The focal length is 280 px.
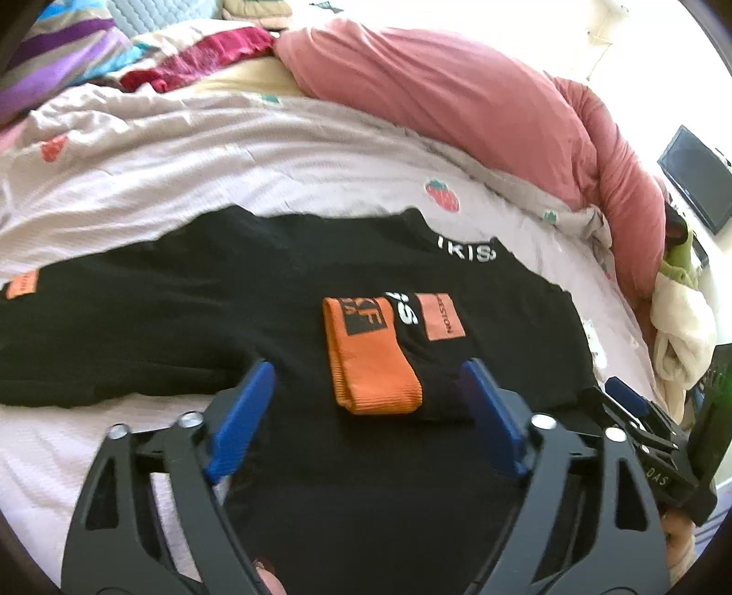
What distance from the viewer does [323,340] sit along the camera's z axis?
7.50 inches

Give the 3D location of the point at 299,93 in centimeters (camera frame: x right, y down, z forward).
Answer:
(-13.8, -41.8, 45.9)

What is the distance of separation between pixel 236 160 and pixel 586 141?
678 mm

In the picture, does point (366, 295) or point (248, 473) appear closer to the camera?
point (248, 473)

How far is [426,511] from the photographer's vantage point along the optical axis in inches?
5.34

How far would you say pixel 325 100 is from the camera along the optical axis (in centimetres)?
43.9

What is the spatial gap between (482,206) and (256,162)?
345mm

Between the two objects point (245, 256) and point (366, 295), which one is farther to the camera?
point (366, 295)

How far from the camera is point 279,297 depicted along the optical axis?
190 mm

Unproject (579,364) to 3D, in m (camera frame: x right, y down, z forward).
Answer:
(0.267, 0.086, 0.274)

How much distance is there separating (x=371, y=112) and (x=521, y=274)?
380 mm

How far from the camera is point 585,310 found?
0.375 m

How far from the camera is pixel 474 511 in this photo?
5.67 inches

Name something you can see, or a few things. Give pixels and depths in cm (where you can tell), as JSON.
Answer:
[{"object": "pink duvet", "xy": [481, 99], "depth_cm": 37.4}, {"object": "dark screen", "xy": [697, 181]}, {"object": "black sweatshirt", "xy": [191, 301], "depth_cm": 16.2}]

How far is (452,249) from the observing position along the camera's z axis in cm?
31.1

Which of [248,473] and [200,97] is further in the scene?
[200,97]

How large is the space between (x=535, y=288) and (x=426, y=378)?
245mm

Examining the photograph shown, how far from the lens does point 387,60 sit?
0.361 meters
